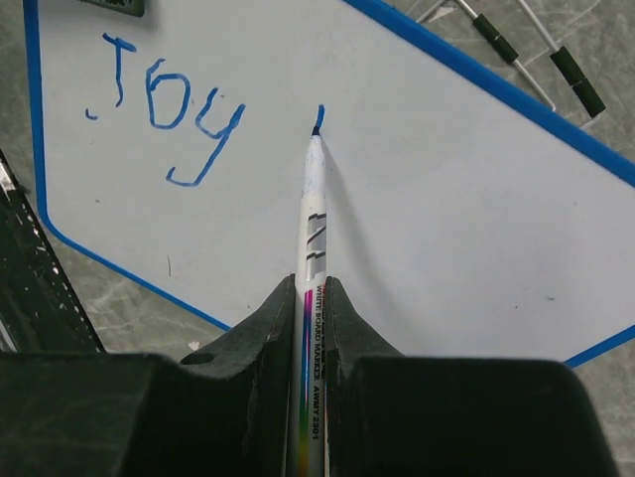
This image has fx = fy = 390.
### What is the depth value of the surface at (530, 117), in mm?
about 134 mm

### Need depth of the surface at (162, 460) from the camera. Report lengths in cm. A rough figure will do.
about 4 cm

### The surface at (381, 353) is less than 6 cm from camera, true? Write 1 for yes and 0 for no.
0

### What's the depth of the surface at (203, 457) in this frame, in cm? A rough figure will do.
about 5 cm

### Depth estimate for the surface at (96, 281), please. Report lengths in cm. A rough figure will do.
about 35 cm

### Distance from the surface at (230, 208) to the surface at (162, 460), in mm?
about 161 mm

